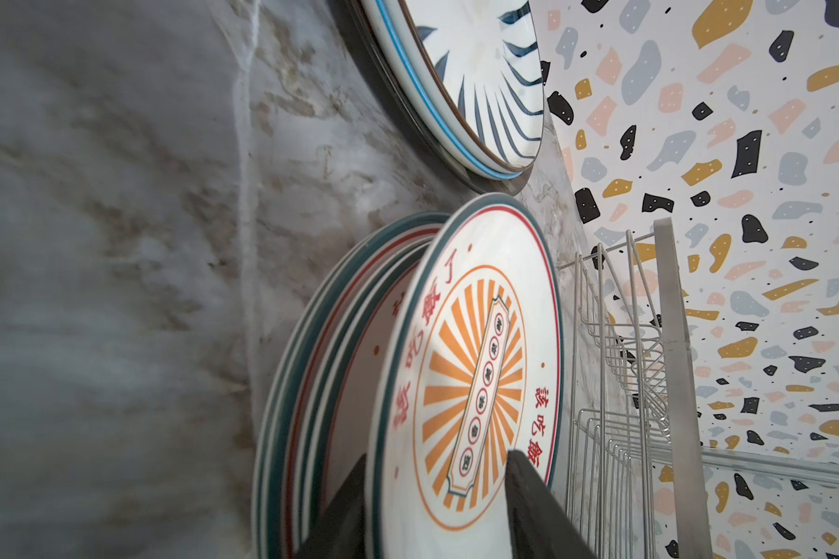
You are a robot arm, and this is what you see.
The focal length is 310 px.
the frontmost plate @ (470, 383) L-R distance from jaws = 1.5 cm right
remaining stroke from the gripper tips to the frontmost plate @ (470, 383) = 5.0 cm
